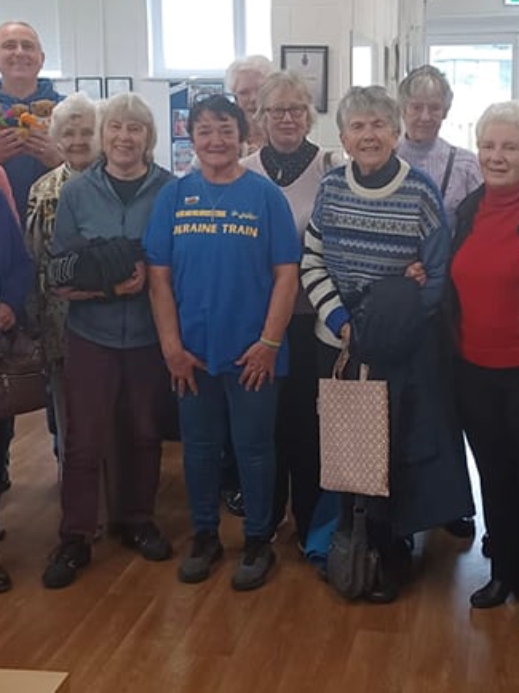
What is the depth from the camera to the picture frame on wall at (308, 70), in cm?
480.1
